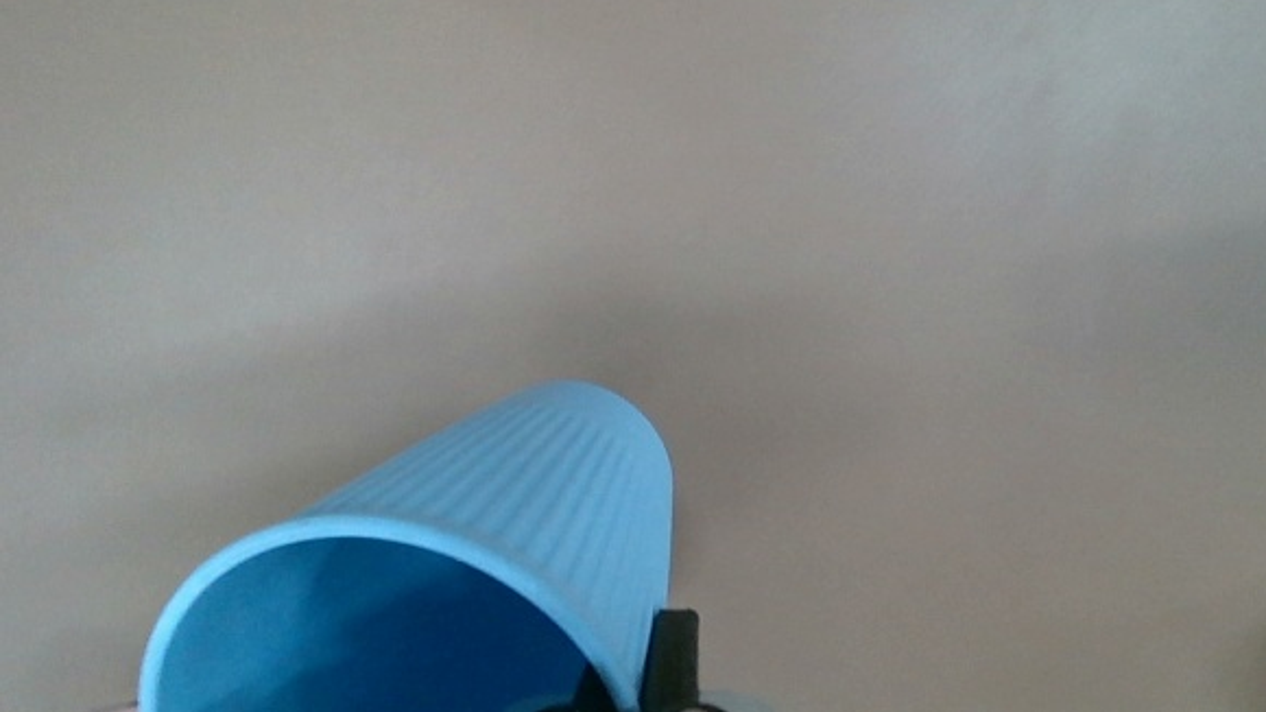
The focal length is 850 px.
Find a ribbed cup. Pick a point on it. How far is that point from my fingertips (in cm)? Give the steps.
Where the fingertips would meet: pixel (648, 654), depth ≈ 16.4 cm
Ribbed cup: pixel (448, 592), depth ≈ 19.3 cm
Forward = object depth − fingertip depth = 19.3 − 16.4 = 2.9 cm
Right of the fingertips ≈ -4.8 cm
Down from the fingertips ≈ -0.3 cm
Total distance = √(forward² + right² + down²) = √(2.9² + (-4.8)² + (-0.3)²) = 5.6 cm
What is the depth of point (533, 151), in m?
0.52
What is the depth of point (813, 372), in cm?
51.8
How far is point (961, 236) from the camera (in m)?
0.49
